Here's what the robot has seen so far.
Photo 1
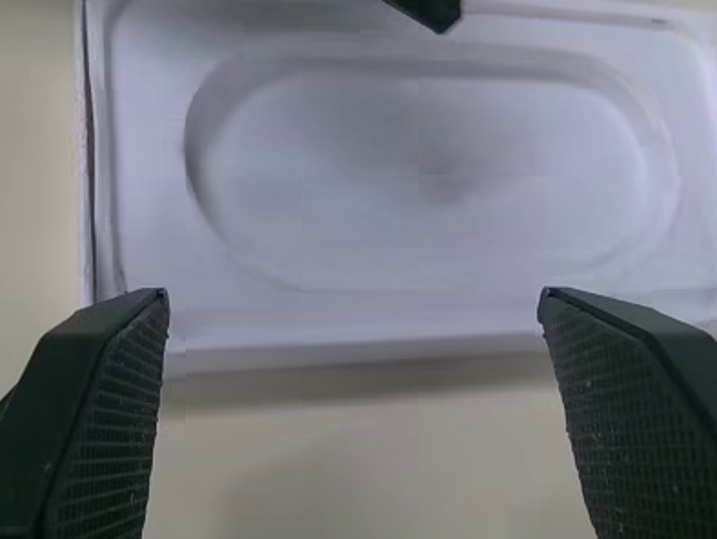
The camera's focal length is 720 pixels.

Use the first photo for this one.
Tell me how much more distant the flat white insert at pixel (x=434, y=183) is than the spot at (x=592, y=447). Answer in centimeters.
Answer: About 8.3 centimeters further away.
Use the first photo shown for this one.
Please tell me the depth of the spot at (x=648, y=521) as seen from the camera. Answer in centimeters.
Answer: The spot at (x=648, y=521) sits about 7.5 centimeters away.
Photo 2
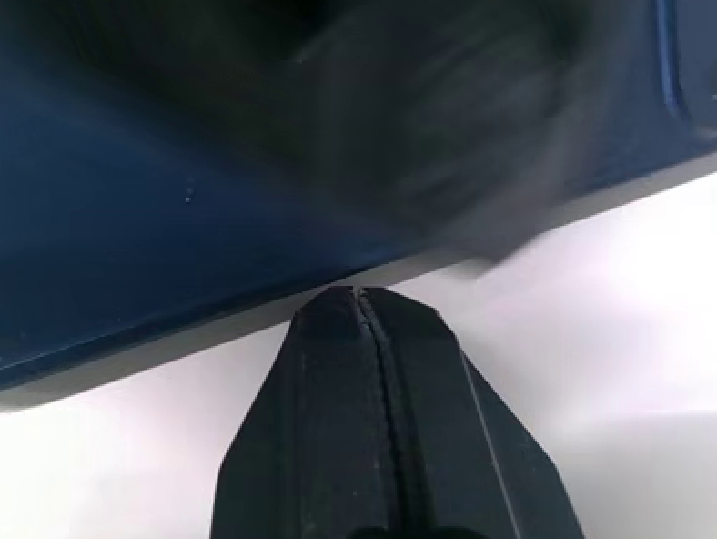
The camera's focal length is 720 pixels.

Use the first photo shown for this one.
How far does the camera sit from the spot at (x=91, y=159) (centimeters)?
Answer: Roughly 13.8 centimeters from the viewpoint.
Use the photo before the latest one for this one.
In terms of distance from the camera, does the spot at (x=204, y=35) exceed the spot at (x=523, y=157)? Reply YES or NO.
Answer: NO
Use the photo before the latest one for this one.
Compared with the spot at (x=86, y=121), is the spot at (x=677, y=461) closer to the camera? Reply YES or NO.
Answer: YES
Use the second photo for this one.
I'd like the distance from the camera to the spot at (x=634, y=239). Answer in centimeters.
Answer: Roughly 12.0 centimeters from the viewpoint.
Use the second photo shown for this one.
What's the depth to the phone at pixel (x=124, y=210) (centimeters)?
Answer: The camera is 8.1 centimeters from the phone at pixel (x=124, y=210).
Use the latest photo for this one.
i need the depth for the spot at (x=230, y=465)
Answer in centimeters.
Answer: 6.5 centimeters.
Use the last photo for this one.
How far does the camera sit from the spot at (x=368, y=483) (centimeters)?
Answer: 6.1 centimeters from the camera.
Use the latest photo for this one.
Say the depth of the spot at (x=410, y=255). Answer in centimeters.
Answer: Its depth is about 9.5 centimeters.
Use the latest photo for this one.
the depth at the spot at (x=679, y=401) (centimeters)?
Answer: Depth: 12.0 centimeters.
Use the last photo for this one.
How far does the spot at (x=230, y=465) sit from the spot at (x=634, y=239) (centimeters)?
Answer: About 8.2 centimeters apart.
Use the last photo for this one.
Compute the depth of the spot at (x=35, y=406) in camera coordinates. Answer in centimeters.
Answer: About 9.4 centimeters from the camera.
